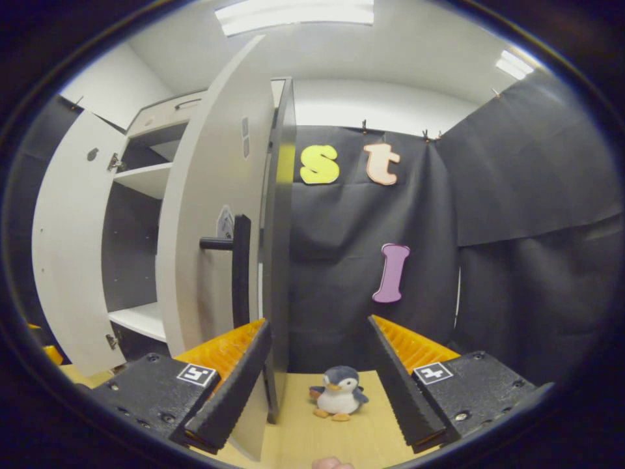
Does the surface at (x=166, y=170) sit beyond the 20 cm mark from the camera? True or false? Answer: True
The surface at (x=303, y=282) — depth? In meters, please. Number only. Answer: 0.852
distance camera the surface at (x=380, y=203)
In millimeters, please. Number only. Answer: 881
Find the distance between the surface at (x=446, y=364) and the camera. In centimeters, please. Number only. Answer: 6.3
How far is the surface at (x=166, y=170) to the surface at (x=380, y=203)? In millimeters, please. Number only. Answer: 818
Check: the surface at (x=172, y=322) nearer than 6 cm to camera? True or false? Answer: False
